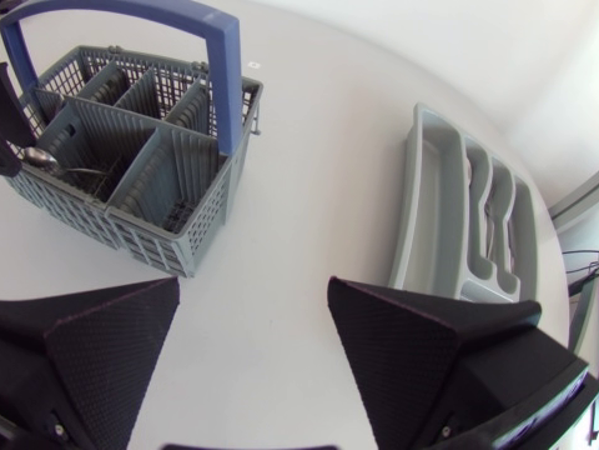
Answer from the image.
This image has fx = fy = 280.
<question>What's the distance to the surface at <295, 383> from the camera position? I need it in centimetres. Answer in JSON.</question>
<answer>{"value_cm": 23.8}</answer>
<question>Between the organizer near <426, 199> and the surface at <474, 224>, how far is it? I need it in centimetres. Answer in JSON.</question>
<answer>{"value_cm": 9.0}</answer>
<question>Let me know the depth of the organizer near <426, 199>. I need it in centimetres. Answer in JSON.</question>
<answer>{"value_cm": 37.2}</answer>
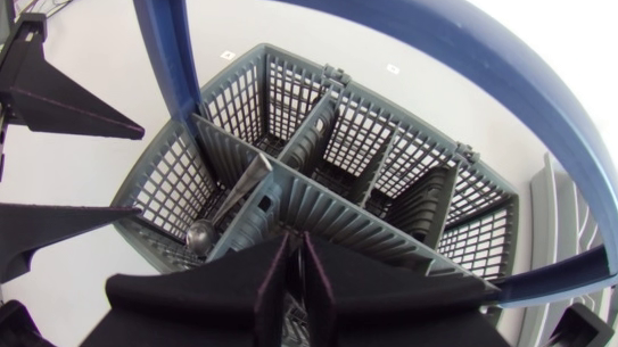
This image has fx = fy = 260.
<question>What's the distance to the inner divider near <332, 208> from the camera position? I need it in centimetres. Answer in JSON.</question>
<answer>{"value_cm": 13.9}</answer>
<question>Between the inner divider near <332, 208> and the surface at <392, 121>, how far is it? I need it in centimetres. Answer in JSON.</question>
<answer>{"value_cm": 7.3}</answer>
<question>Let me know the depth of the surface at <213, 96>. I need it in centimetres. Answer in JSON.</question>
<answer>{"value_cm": 15.2}</answer>
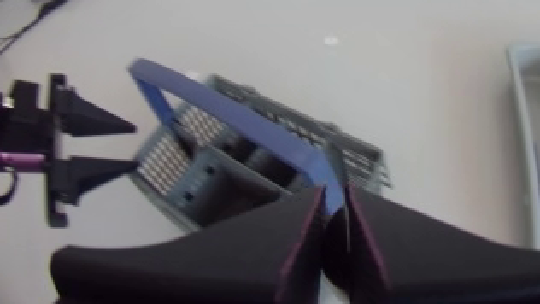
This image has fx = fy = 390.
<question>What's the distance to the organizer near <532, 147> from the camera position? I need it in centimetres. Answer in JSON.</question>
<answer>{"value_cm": 35.7}</answer>
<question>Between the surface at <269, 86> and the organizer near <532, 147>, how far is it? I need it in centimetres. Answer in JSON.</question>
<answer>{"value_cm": 36.9}</answer>
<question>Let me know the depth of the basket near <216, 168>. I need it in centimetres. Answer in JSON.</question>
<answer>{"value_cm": 41.8}</answer>
